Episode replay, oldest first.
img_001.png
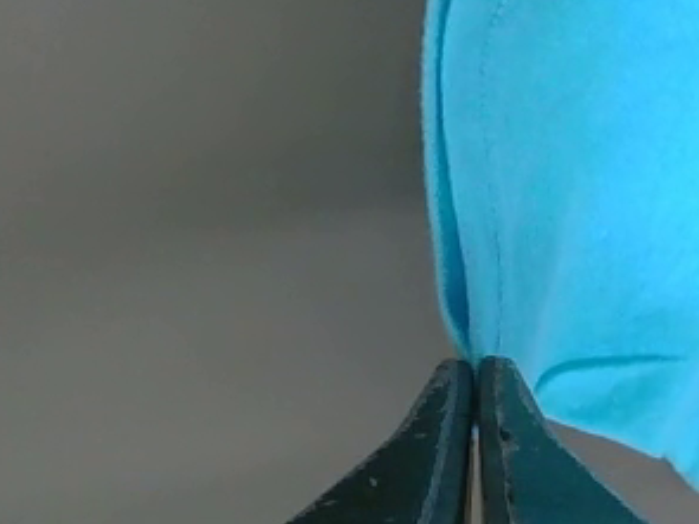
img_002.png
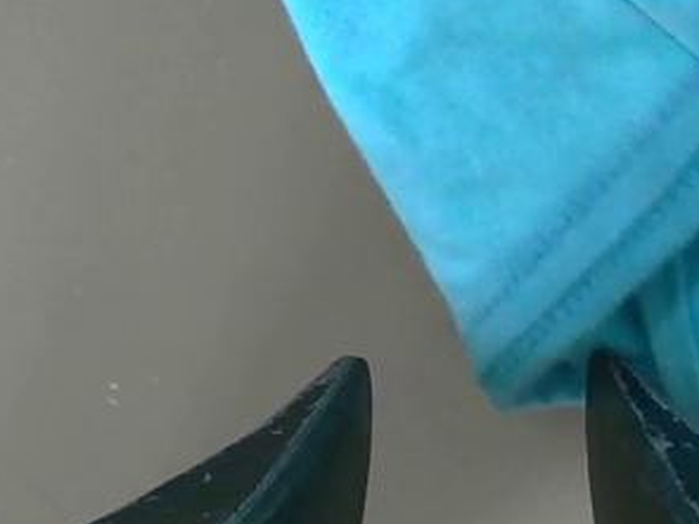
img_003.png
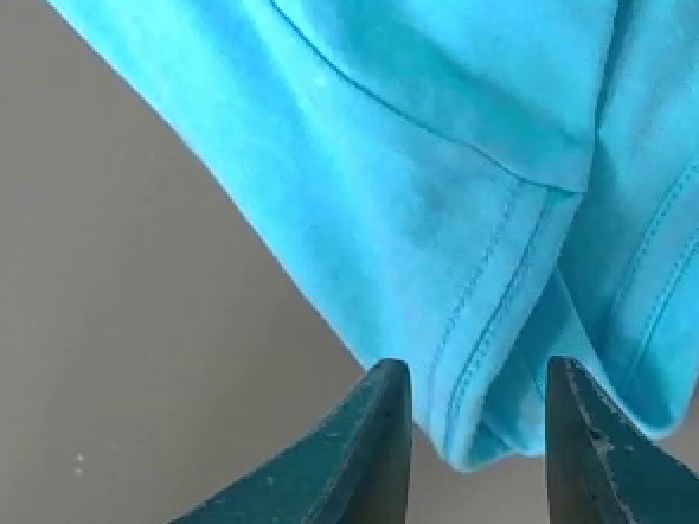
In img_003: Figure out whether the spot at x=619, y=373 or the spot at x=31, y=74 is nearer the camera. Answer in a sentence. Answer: It's the spot at x=619, y=373.
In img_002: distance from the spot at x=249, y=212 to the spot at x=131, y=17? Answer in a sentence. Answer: It's about 4.0 centimetres.
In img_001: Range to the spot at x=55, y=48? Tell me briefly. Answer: Roughly 19.0 centimetres from the viewpoint.
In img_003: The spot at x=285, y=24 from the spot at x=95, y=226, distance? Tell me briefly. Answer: roughly 9.1 centimetres
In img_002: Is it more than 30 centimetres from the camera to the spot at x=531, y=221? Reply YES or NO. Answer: NO
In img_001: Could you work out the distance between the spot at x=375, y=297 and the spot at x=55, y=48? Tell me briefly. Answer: Roughly 8.6 centimetres in a straight line.
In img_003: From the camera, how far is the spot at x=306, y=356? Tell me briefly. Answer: Estimated at 23.7 centimetres.
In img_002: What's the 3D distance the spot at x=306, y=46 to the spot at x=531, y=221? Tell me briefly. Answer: Approximately 4.1 centimetres.
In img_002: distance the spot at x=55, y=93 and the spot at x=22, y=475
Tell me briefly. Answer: Around 12.6 centimetres, point to point.
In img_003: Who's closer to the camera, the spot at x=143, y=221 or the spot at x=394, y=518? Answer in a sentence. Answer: The spot at x=394, y=518 is nearer the lens.
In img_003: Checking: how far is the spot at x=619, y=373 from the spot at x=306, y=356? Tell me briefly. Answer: 8.0 centimetres
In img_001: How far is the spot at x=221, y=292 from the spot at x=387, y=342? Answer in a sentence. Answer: The distance is about 4.1 centimetres.
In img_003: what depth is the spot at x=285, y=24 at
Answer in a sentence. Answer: The depth is 18.8 centimetres.
